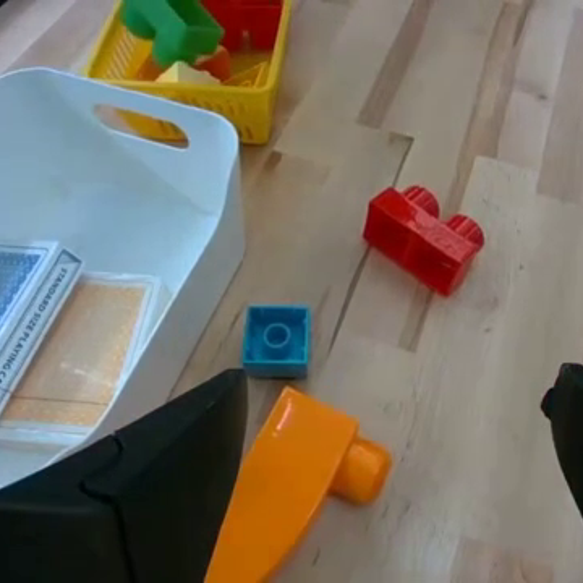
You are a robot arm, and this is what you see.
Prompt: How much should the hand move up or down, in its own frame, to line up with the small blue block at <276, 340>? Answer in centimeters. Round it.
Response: Go 6 centimeters down.

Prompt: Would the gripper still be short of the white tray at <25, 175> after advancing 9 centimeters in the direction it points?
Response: yep

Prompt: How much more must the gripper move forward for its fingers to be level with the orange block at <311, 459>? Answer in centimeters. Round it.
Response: 9 centimeters from the fingertips.

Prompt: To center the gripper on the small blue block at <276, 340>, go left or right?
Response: My answer: left.

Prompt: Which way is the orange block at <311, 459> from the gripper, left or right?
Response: The orange block at <311, 459>? left.

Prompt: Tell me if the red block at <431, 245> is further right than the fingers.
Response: yep

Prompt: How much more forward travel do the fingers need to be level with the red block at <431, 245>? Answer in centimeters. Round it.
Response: About 18 centimeters, forward only.

